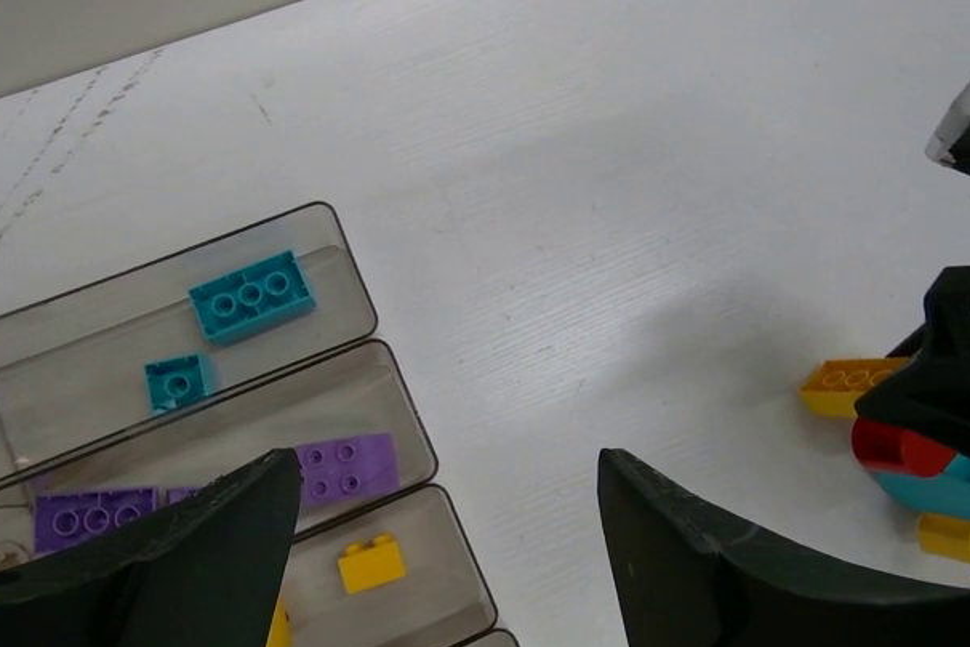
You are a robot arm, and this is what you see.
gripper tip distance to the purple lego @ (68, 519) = 280mm.
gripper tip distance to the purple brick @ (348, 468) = 189mm.
